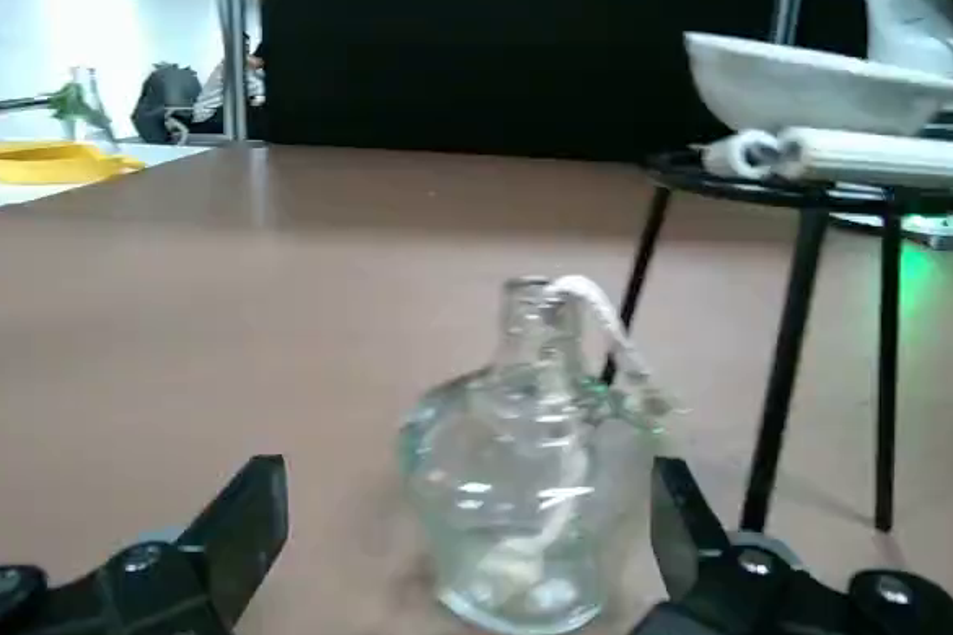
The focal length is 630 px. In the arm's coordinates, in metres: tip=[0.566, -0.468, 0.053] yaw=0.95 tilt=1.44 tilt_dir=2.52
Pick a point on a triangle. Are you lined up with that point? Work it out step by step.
Triangle: pixel (846, 153)
Spot straight below the gripper: below the picture
Offset right in the picture ≈ 0.079 m
Offset up in the picture ≈ -0.002 m
Picture right, in the arm's axes = (cos(yaw), sin(yaw)) = (cos(0.95), sin(0.95)) = (0.582, 0.813)
Picture up, in the arm's axes = (-sin(yaw), cos(yaw)) = (-0.813, 0.582)
Move = offset right × picture right + offset up × picture up = 0.079 × (0.582, 0.813) + (-0.002) × (-0.813, 0.582) = (0.048, 0.063) m
Target = tip + move = (0.566, -0.468) + (0.048, 0.063) = (0.614, -0.405) m
Length of the move = √(0.048² + 0.063²) = 0.079 m
Lined up (within 0.02 m)? 0.079 ≥ 0.02, so no
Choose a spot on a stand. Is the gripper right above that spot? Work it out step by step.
Stand: pixel (792, 289)
Spot straight below the gripper: below the picture
Offset right in the picture ≈ 0.077 m
Offset up in the picture ≈ 0.011 m
Picture right, in the arm's axes = (cos(yaw), sin(yaw)) = (cos(0.95), sin(0.95)) = (0.582, 0.813)
Picture up, in the arm's axes = (-sin(yaw), cos(yaw)) = (-0.813, 0.582)
Move = offset right × picture right + offset up × picture up = 0.077 × (0.582, 0.813) + 0.011 × (-0.813, 0.582) = (0.036, 0.069) m
Target = tip + move = (0.566, -0.468) + (0.036, 0.069) = (0.602, -0.399) m
Length of the move = √(0.036² + 0.069²) = 0.078 m
Lined up (within 0.02 m)? 0.078 ≥ 0.02, so no
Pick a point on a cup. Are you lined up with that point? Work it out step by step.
Cup: pixel (813, 82)
Spot straight below the gripper: below the picture
Offset right in the picture ≈ 0.069 m
Offset up in the picture ≈ -0.001 m
Picture right, in the arm's axes = (cos(yaw), sin(yaw)) = (cos(0.95), sin(0.95)) = (0.582, 0.813)
Picture up, in the arm's axes = (-sin(yaw), cos(yaw)) = (-0.813, 0.582)
Move = offset right × picture right + offset up × picture up = 0.069 × (0.582, 0.813) + (-0.001) × (-0.813, 0.582) = (0.041, 0.056) m
Target = tip + move = (0.566, -0.468) + (0.041, 0.056) = (0.607, -0.412) m
Length of the move = √(0.041² + 0.056²) = 0.069 m
Lined up (within 0.02 m)? 0.069 ≥ 0.02, so no
